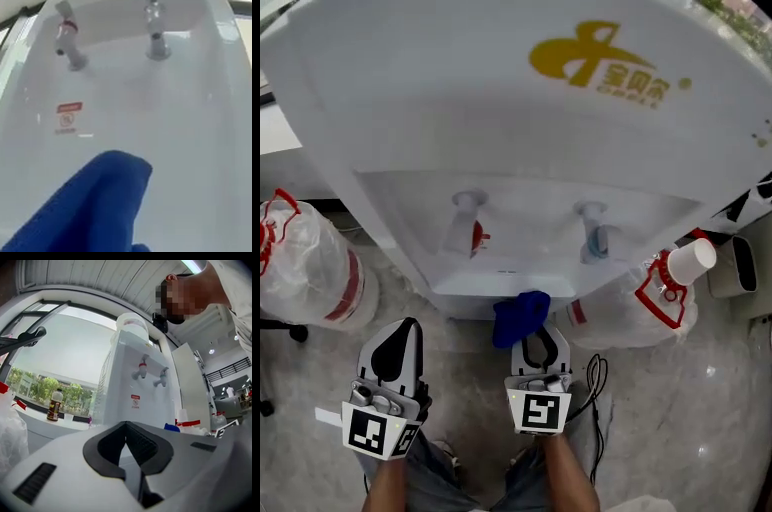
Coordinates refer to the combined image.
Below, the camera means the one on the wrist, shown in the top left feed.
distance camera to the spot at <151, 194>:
0.157 m
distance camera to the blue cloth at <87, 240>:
0.084 m
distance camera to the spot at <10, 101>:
0.222 m
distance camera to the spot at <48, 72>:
0.267 m
